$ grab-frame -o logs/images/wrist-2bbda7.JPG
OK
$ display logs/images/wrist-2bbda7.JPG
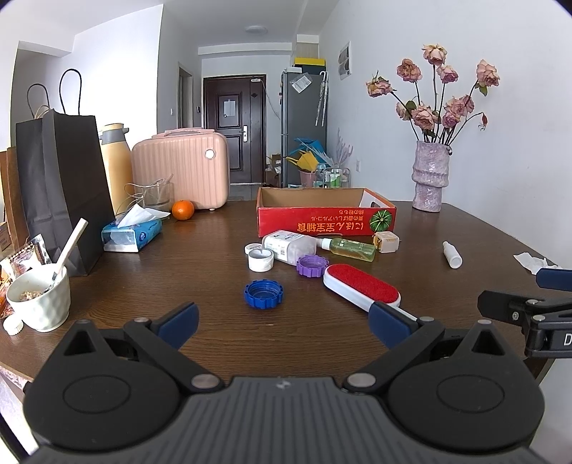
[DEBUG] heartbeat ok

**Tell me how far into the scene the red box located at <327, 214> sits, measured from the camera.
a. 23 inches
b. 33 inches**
a.

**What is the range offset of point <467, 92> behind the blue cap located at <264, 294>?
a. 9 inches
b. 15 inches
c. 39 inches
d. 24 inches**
b.

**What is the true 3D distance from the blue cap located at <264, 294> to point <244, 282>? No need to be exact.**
2 inches.

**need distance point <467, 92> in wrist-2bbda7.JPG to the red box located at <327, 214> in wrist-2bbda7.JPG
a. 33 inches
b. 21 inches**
a.

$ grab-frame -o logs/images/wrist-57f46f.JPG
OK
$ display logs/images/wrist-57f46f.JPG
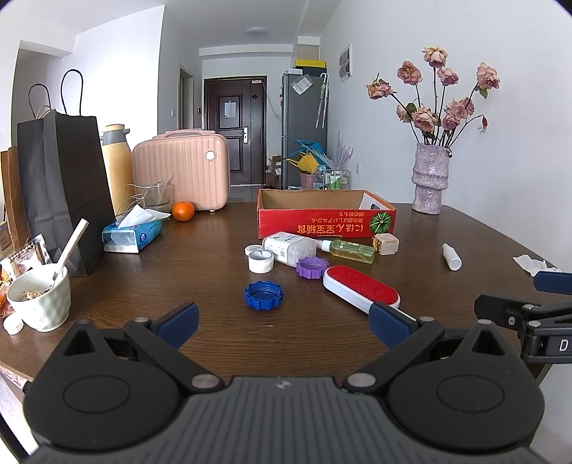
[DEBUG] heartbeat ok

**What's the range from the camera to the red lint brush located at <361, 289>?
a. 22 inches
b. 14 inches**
b.

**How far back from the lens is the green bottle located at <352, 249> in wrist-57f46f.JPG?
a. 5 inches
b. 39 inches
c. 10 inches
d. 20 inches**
d.

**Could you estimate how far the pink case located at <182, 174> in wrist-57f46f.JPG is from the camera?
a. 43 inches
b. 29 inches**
b.

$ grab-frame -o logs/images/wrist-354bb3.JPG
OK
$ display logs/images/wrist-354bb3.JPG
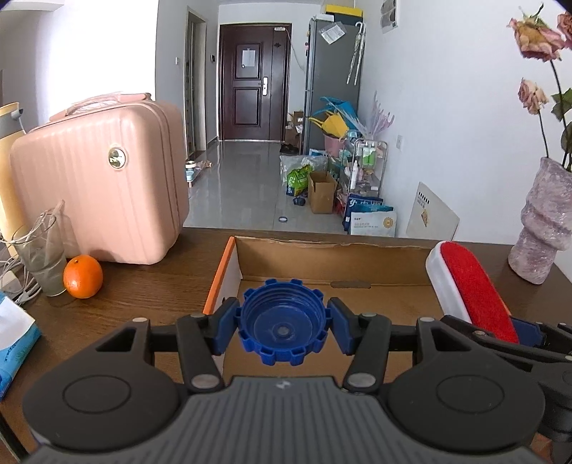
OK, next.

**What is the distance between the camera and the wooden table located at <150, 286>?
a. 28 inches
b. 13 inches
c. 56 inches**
b.

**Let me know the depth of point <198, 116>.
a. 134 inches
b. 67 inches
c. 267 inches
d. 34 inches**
a.

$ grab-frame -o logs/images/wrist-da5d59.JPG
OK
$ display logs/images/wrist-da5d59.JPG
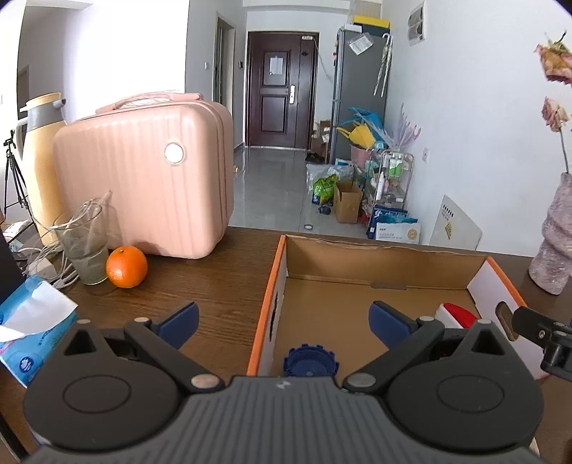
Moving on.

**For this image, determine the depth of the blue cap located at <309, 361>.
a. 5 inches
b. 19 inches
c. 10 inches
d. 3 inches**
c.

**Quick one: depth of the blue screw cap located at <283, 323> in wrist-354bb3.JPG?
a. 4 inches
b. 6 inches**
b.

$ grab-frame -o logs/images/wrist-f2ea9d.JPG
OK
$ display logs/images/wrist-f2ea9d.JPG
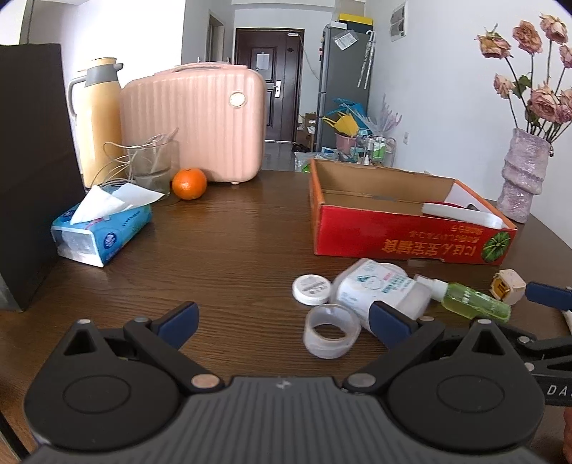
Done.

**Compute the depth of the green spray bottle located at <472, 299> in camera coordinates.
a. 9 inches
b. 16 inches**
a.

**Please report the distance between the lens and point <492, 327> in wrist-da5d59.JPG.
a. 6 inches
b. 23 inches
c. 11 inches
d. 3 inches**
d.

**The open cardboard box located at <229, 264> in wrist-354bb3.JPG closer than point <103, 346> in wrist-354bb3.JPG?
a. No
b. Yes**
a.

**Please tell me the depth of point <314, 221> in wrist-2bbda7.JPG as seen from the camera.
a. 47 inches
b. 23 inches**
b.

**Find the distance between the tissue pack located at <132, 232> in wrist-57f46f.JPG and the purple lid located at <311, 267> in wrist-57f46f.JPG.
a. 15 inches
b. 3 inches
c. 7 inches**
a.

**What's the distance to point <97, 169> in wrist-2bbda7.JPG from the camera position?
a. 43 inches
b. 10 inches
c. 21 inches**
c.

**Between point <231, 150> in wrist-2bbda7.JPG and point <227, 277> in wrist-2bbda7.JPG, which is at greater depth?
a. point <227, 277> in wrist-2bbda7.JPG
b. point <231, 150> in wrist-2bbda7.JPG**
b.

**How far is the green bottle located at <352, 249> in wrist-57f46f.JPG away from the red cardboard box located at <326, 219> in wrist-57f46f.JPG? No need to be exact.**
5 inches.

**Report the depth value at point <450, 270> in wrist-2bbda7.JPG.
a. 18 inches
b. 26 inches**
a.

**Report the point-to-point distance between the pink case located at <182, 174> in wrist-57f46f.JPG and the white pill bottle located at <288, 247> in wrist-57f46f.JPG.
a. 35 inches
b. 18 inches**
b.

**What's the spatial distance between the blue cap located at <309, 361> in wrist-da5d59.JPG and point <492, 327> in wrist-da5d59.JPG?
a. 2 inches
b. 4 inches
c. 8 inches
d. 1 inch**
c.

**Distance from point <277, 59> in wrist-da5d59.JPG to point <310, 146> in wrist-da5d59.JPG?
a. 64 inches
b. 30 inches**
a.

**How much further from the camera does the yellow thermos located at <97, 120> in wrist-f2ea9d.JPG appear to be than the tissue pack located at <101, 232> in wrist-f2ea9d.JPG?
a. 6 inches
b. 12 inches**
a.

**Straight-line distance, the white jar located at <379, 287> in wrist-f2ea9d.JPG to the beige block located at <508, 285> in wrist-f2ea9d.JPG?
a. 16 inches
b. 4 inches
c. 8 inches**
c.

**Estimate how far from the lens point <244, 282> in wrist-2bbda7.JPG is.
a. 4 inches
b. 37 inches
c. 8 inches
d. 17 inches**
d.

